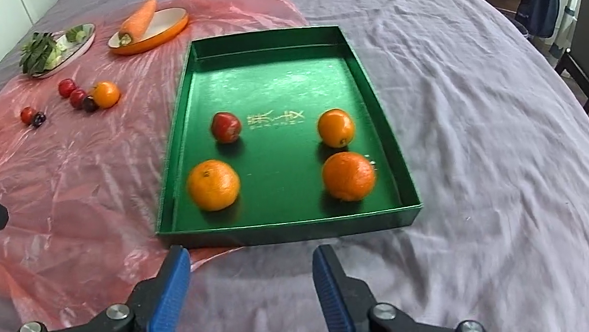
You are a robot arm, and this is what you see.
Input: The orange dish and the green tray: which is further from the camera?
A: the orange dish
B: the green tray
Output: A
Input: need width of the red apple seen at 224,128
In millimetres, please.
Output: 32 millimeters
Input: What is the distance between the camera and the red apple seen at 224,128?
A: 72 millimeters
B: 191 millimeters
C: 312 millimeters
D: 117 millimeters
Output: C
